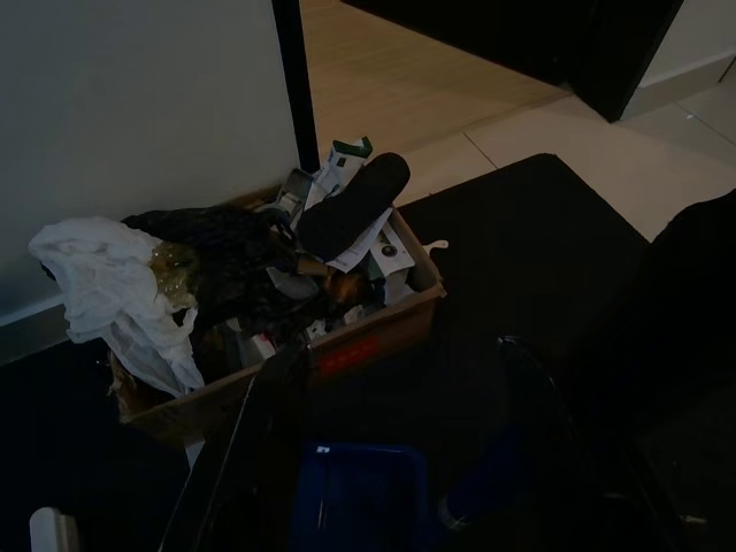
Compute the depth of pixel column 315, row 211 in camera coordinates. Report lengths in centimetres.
I'd estimate 72 centimetres.

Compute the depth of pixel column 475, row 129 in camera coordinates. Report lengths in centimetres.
I'd estimate 115 centimetres.

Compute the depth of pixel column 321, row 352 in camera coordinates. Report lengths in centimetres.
I'd estimate 62 centimetres.

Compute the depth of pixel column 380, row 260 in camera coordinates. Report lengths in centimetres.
I'd estimate 69 centimetres.

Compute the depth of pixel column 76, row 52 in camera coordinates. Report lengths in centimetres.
I'd estimate 48 centimetres.

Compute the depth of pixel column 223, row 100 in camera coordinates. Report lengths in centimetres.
I'd estimate 60 centimetres.

